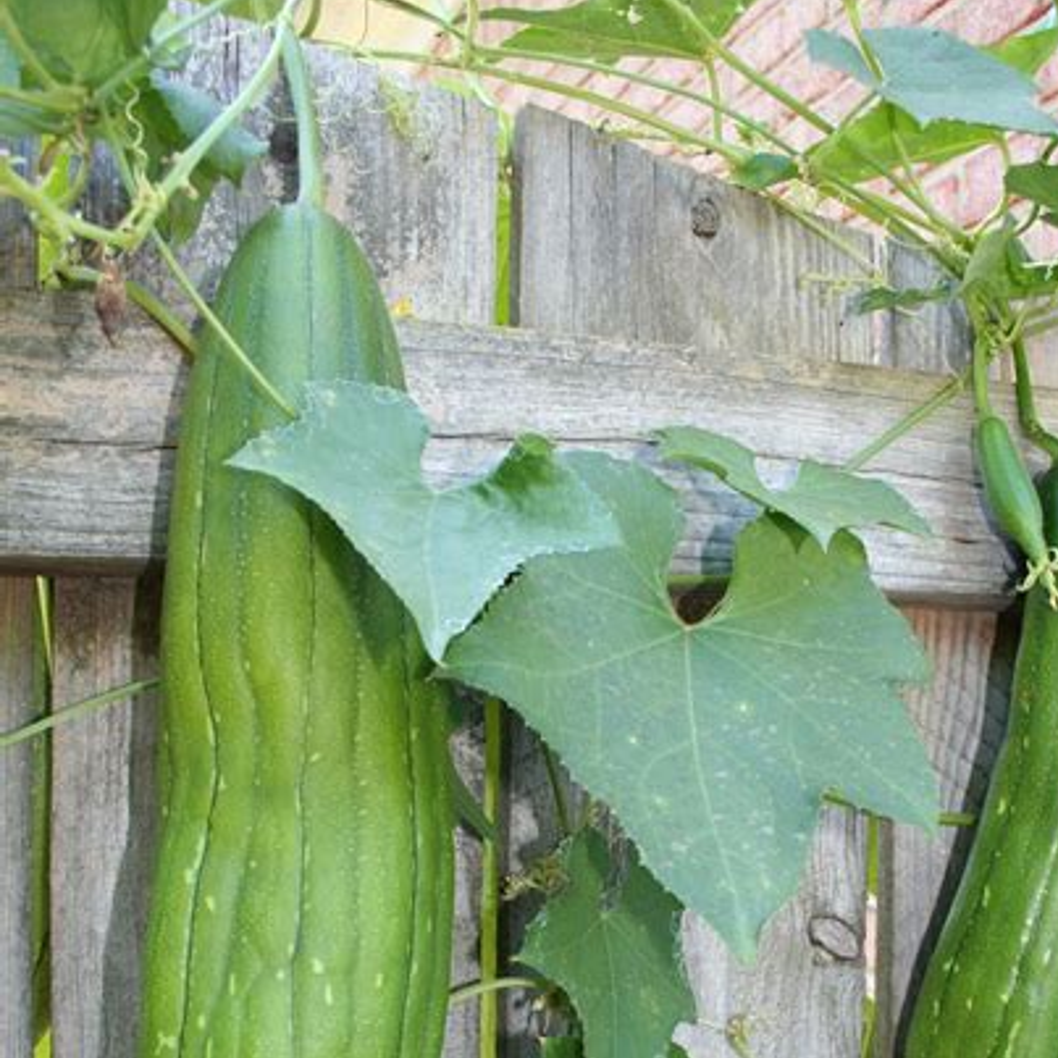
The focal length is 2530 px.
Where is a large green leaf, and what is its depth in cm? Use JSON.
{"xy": [710, 697], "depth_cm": 82.2}
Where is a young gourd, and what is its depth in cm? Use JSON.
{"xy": [1030, 922], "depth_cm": 94.6}
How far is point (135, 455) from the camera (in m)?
0.874
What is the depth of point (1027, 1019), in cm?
94.5
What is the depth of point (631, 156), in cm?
98.3
